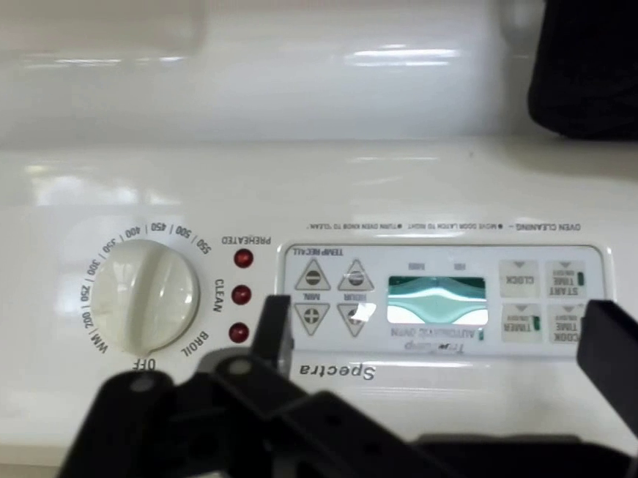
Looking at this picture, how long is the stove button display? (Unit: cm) It's 4.4 cm long.
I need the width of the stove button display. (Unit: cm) Roughly 2.2 cm.
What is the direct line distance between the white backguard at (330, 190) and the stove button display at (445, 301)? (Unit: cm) Straight line: 7.6 cm.
